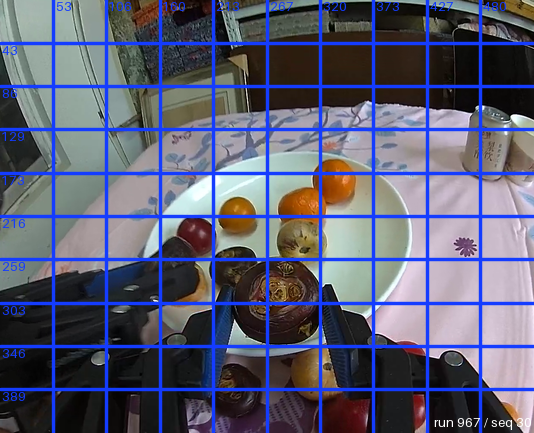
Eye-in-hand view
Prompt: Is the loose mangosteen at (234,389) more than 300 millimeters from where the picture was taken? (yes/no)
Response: No.

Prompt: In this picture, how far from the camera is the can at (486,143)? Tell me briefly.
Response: Looks like 235 millimeters.

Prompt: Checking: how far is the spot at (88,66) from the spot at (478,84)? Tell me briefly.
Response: About 1713 millimeters apart.

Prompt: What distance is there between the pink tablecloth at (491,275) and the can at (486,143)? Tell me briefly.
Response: It's about 176 millimeters.

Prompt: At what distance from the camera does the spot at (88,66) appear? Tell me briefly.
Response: Roughly 933 millimeters from the viewpoint.

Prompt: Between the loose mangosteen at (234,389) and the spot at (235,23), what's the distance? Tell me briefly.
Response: It comes to 1270 millimeters.

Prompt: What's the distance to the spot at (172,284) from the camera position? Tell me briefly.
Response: That's 138 millimeters.

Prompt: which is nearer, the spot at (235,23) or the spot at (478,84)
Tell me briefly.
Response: I'd say the spot at (478,84).

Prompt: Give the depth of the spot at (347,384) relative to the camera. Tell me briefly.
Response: 63 millimeters, roughly.

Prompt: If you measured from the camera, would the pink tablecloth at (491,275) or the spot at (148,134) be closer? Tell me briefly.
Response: The pink tablecloth at (491,275) is closer.

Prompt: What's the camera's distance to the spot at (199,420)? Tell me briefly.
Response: Around 147 millimeters.

